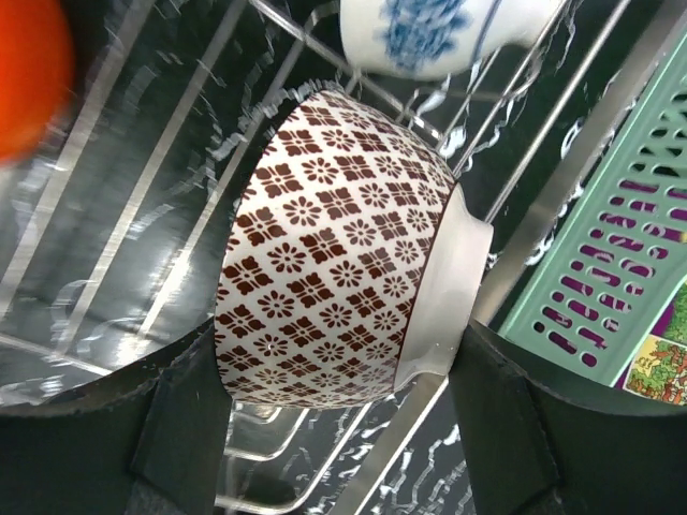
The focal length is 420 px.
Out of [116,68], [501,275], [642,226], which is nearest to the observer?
[116,68]

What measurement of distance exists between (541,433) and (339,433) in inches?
9.83

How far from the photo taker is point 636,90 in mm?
282

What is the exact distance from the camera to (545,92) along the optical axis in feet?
0.864

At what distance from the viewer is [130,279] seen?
0.227 metres

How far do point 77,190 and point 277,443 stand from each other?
7.90 inches

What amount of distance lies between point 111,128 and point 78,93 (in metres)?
0.019

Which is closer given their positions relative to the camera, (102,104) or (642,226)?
(102,104)

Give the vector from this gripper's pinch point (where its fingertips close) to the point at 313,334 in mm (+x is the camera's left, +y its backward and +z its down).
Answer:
(7, 44, -1)

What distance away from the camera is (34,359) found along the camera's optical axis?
0.742 feet

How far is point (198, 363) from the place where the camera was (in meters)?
0.102

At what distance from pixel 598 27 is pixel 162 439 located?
319mm

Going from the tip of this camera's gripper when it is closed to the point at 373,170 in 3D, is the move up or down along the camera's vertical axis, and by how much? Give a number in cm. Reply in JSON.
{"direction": "up", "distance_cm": 4.3}

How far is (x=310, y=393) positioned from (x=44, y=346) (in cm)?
18.8

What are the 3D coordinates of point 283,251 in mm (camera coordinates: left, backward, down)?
(15, -99, -2)

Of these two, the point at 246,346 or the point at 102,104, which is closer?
the point at 246,346

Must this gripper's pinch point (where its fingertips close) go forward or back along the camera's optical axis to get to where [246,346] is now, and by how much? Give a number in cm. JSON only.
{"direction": "back", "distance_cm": 4.1}

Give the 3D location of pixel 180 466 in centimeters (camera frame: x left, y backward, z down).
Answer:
(3.7, -9.1, 4.5)

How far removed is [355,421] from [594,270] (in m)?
0.191

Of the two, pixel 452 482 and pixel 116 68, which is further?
pixel 452 482

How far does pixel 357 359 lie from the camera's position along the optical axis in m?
0.110

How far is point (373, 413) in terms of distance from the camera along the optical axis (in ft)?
1.002

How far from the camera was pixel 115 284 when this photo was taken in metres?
0.226

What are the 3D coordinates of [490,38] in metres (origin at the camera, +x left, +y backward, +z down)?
(-0.047, -0.137, -0.074)

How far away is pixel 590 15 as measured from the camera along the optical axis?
25.6 centimetres

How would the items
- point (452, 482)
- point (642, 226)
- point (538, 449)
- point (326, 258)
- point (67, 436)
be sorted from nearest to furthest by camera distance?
point (67, 436) < point (538, 449) < point (326, 258) < point (642, 226) < point (452, 482)

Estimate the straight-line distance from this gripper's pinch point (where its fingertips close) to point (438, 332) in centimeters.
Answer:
4.1
